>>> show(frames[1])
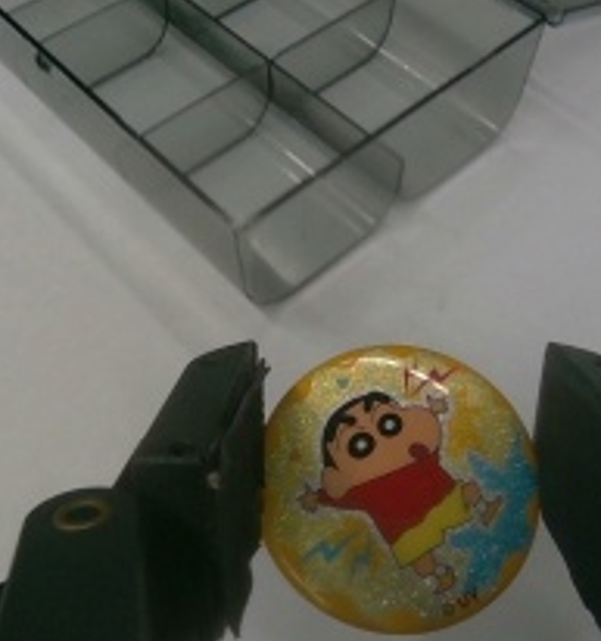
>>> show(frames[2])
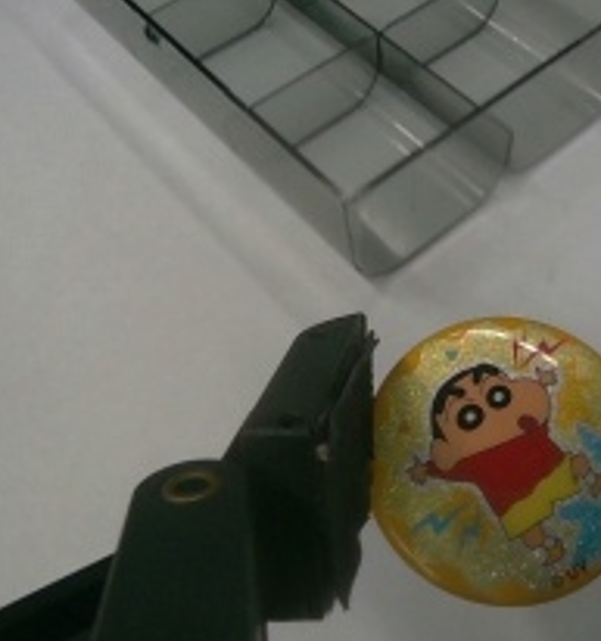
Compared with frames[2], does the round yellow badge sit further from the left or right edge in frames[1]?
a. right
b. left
a
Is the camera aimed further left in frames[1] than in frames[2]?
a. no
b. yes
a
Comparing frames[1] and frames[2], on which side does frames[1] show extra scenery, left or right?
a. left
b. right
b
